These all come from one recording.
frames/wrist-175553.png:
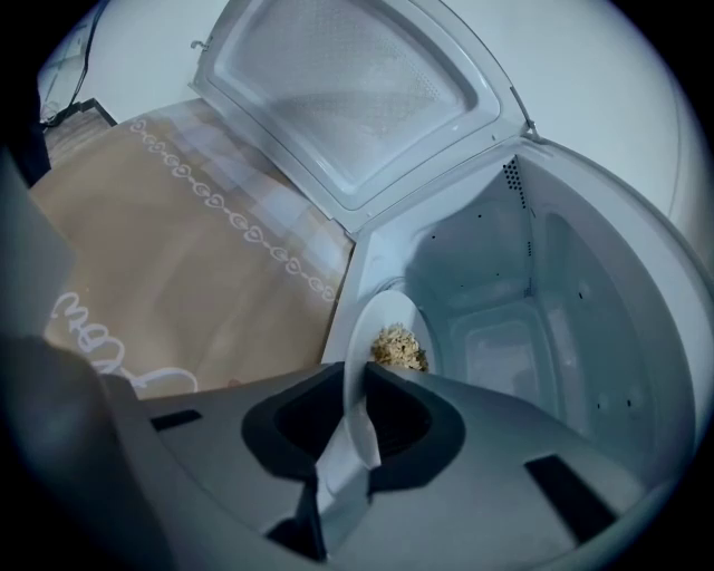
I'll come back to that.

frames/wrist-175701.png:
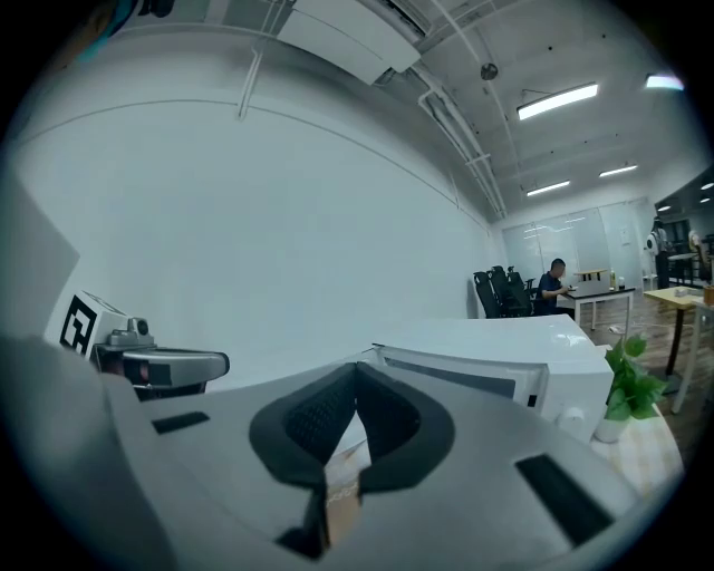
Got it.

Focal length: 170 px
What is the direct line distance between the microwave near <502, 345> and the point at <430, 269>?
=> about 1129 millimetres
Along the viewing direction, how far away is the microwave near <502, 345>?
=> about 235 millimetres
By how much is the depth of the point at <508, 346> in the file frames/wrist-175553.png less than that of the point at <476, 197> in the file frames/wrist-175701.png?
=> 2811 millimetres
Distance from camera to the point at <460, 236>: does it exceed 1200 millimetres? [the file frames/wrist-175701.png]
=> yes
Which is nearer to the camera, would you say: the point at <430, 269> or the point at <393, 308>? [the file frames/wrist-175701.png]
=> the point at <393, 308>
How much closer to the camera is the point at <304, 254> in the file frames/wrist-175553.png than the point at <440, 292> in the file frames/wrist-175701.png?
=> 1176 millimetres
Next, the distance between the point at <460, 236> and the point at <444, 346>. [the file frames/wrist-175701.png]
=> about 2089 millimetres
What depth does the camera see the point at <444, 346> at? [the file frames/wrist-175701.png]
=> about 302 millimetres
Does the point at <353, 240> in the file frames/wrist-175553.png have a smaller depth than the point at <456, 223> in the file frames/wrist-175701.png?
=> yes
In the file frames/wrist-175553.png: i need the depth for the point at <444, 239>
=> about 215 millimetres
